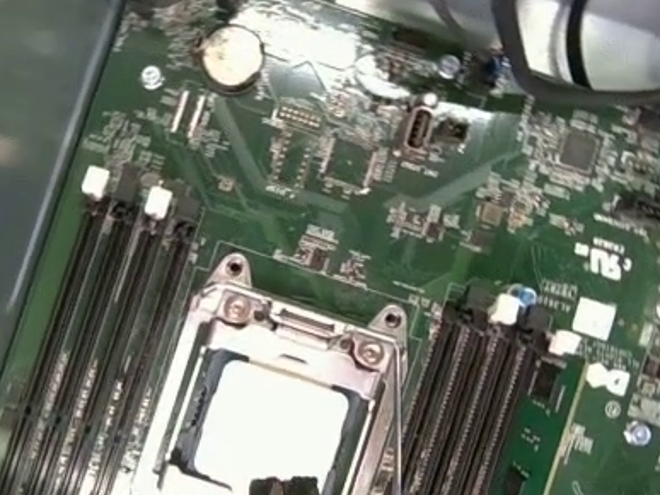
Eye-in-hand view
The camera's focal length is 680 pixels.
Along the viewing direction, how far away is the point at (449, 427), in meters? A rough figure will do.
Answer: 0.23
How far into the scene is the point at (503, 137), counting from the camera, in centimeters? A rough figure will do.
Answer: 24
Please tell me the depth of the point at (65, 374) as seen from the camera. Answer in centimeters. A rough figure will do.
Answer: 21
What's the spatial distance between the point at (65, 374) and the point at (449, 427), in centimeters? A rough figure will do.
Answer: 13
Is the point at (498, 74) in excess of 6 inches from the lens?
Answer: Yes.
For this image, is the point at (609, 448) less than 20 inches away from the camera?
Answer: Yes.
